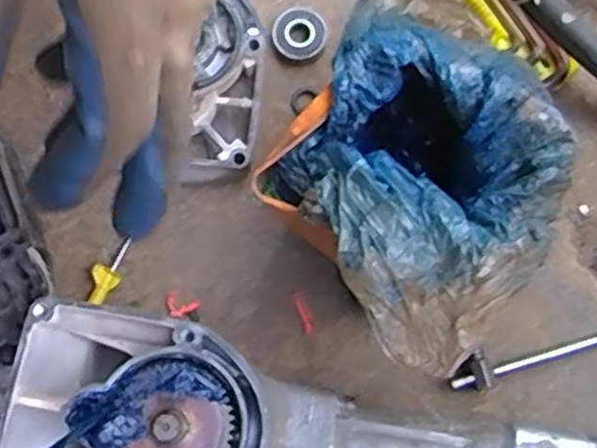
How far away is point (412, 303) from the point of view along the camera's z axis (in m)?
0.28

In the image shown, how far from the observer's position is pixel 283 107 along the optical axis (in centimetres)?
42.3

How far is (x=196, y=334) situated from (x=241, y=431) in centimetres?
4.6

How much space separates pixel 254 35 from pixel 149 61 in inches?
7.53

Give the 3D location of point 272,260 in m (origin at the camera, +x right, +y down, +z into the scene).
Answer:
(-0.015, 0.021, 0.409)

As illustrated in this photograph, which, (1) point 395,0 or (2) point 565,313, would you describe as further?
(2) point 565,313

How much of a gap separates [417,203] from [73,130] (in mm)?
127

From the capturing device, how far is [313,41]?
1.374 ft

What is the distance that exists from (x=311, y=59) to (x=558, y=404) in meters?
0.23

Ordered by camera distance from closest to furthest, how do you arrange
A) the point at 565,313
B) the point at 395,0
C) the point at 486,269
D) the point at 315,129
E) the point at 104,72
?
the point at 104,72 → the point at 486,269 → the point at 315,129 → the point at 395,0 → the point at 565,313

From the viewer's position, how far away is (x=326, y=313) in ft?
1.32

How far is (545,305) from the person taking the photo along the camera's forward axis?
1.323ft

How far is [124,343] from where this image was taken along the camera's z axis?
34.4 centimetres

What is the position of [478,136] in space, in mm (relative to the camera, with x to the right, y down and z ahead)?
(74, -36, 303)

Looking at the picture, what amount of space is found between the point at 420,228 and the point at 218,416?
12.3 centimetres

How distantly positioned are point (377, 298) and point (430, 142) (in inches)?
4.01

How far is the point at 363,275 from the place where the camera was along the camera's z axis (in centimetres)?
27.3

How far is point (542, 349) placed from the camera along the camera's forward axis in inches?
15.51

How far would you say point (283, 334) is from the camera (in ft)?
1.34

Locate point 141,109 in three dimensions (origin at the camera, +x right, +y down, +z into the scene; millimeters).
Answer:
(-50, -37, 235)

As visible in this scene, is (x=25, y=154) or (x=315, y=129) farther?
(x=25, y=154)

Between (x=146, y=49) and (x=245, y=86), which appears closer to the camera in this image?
(x=146, y=49)

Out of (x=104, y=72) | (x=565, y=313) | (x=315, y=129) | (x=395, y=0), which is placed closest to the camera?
(x=104, y=72)
